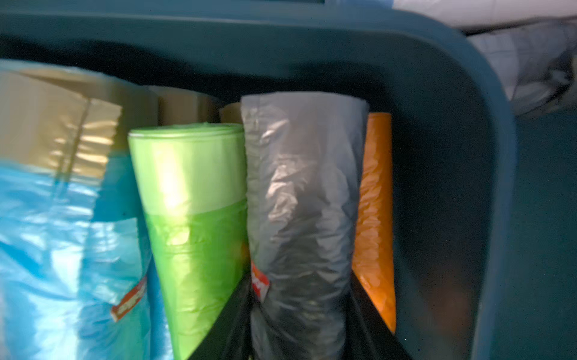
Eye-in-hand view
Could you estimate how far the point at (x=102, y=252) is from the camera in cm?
roughly 7.6 centimetres
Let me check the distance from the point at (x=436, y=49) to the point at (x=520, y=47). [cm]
roughly 7.1 centimetres
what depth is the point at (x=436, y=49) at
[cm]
roughly 7.3 centimetres
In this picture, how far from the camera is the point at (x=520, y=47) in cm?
roughly 10.0 centimetres
